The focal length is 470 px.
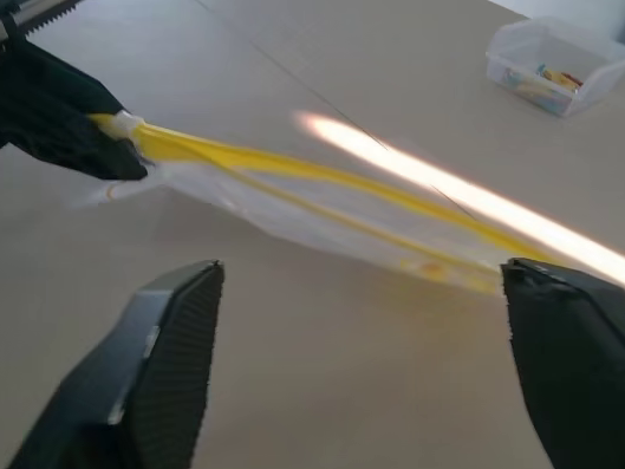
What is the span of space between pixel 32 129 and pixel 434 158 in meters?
0.251

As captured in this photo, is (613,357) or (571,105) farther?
(571,105)

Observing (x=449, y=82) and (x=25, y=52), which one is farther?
(x=449, y=82)

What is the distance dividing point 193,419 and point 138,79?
35.4cm

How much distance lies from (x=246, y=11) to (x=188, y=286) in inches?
19.91

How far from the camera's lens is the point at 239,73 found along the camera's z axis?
0.401 metres

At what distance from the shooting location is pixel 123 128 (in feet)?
0.663

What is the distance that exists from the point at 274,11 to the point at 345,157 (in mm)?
289

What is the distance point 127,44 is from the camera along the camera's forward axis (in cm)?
41.9

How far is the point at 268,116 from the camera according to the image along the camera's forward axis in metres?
0.355

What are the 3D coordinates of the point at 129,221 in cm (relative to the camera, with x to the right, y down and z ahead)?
(-9.9, -0.7, 25.3)

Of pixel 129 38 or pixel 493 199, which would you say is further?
pixel 129 38

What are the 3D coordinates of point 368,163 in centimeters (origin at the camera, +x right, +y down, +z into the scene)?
(3.9, -4.9, 32.4)

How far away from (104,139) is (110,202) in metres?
0.068

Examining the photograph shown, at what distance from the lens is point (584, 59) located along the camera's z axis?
0.462 metres

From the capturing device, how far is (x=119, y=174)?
0.698 feet

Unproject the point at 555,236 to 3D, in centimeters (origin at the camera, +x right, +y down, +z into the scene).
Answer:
(15.3, 0.2, 28.8)

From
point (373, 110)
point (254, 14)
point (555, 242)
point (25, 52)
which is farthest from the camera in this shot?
point (254, 14)

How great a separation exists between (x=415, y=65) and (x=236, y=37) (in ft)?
0.589

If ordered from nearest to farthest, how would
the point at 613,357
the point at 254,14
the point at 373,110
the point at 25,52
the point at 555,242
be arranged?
the point at 613,357
the point at 25,52
the point at 555,242
the point at 373,110
the point at 254,14

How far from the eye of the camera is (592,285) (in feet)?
0.243

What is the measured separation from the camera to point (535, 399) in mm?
83

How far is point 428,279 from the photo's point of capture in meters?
0.244
